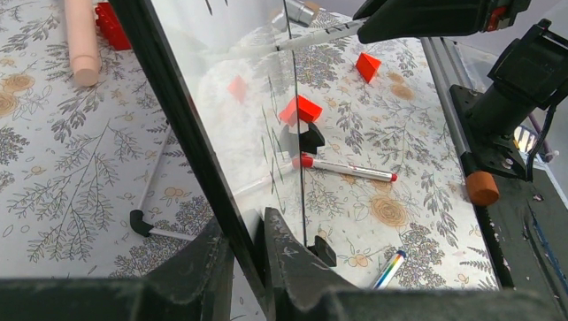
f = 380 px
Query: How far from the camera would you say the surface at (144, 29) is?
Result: Roughly 6.6 cm from the viewpoint.
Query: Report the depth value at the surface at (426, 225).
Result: Looks like 40.9 cm.
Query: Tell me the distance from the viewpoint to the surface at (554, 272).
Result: 41.0 cm from the camera.
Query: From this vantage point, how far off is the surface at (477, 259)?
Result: 39.6 cm or so.
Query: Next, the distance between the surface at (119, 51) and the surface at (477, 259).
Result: They're about 47.5 cm apart.
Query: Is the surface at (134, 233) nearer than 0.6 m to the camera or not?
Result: yes
